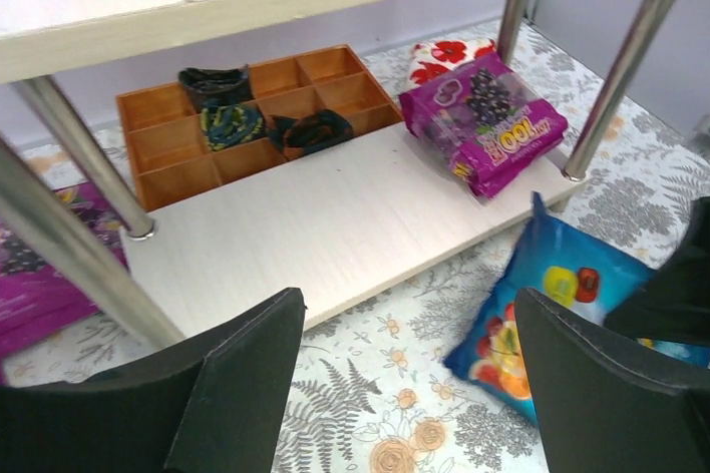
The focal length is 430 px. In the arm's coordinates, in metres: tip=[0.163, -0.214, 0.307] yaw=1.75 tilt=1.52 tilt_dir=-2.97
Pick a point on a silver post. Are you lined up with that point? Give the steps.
Silver post: at (27, 206)
Going straight down, the gripper lands at: (389, 457)
Gap right in the image ≈ -0.175 m
Gap up in the image ≈ 0.054 m
Image right, in the arm's axes = (cos(yaw), sin(yaw)) = (cos(1.75), sin(1.75)) = (-0.178, 0.984)
Image up, in the arm's axes = (-sin(yaw), cos(yaw)) = (-0.984, -0.178)
Move = gap right * image right + gap up * image up = -0.175 * (-0.178, 0.984) + 0.054 * (-0.984, -0.178) = (-0.022, -0.182) m
New position = tip + move = (0.163, -0.214) + (-0.022, -0.182) = (0.141, -0.396) m
Distance to move = sqrt((-0.022)^2 + (-0.182)^2) = 0.183 m
Lined up (within 0.02 m)? 0.183 >= 0.02, so no
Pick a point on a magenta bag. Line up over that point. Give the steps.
Magenta bag: at (473, 111)
Going straight down, the gripper lands at: (389, 457)
Gap right in the image ≈ 0.079 m
Gap up in the image ≈ 0.334 m
Image right, in the arm's axes = (cos(yaw), sin(yaw)) = (cos(1.75), sin(1.75)) = (-0.178, 0.984)
Image up, in the arm's axes = (-sin(yaw), cos(yaw)) = (-0.984, -0.178)
Move = gap right * image right + gap up * image up = 0.079 * (-0.178, 0.984) + 0.334 * (-0.984, -0.178) = (-0.343, 0.018) m
New position = tip + move = (0.163, -0.214) + (-0.343, 0.018) = (-0.180, -0.196) m
Distance to move = sqrt((-0.343)^2 + 0.018^2) = 0.343 m
Lined up before moving (within 0.02 m)? 0.343 >= 0.02, so no
